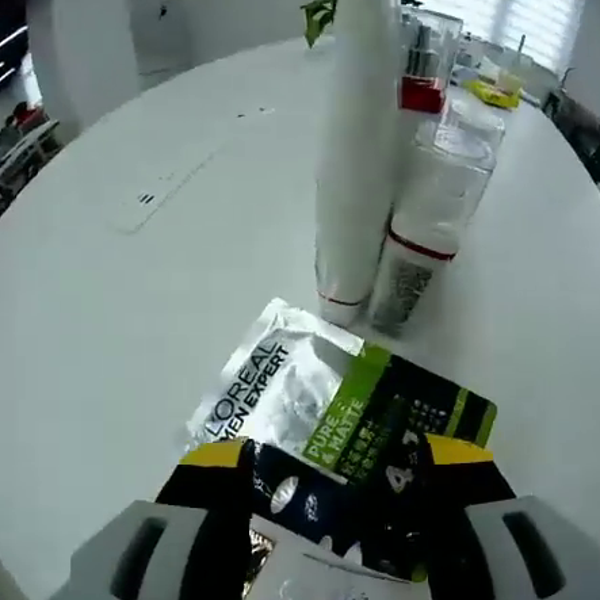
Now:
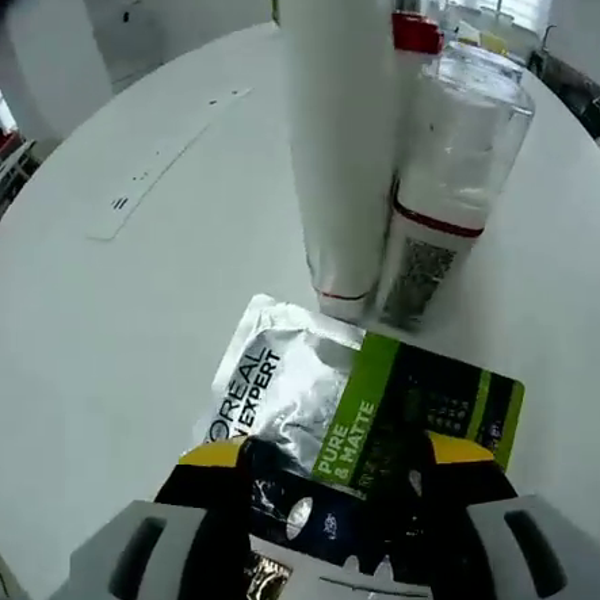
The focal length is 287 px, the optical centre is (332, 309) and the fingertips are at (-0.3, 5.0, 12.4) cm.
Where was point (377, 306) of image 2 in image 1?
[369, 313]
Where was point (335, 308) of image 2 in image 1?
[336, 312]
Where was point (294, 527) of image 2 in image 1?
[279, 503]
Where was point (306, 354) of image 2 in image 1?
[311, 353]
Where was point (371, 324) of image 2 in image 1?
[365, 330]
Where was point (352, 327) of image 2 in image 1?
[352, 335]
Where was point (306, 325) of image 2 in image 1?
[314, 329]
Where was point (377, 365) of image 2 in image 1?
[369, 369]
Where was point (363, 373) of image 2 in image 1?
[357, 374]
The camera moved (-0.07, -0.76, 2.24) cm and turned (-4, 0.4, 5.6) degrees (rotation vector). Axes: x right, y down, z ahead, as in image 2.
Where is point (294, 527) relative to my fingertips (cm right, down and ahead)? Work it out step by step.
In image 1: (279, 503)
Lens distortion: too large to triangulate
Depth ≈ 10.1 cm
Right of the camera ≈ -1.7 cm
Down from the camera ≈ 9.8 cm
Offset = (right, down, depth) - fingertips = (-1.7, 9.8, 10.1) - (-0.3, 5.0, 12.4) = (-1.4, 4.8, -2.3) cm
Between the fingers? no
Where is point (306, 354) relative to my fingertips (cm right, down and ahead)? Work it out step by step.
In image 1: (311, 353)
Lens distortion: small
Without the rotation = (311, 353) rotated by (4, -0.4, -5.6) degrees = (313, 335)
Disparity in y = 335 - 354 = -19 px
Pixels from centre = 335 - 309 = 26 px
Depth = (focal length * move down - pixels from centre * move ahead) / disparity = (287 * (-0.76) - 26 * 2.24) / (-19) = (-218.12 - 58.24) / (-19) = -276.36 / (-19) = 14.5 cm
Right of the camera = (x - centre x) * depth / focal length = (306 - 332) * 14.5 / 287 = -1.3 cm
Down from the camera = (y - centre y) * depth / focal length = (354 - 309) * 14.5 / 287 = 2.3 cm
Offset = (right, down, depth) - fingertips = (-1.3, 2.3, 14.5) - (-0.3, 5.0, 12.4) = (-1.0, -2.7, 2.1) cm
Between the fingers? no
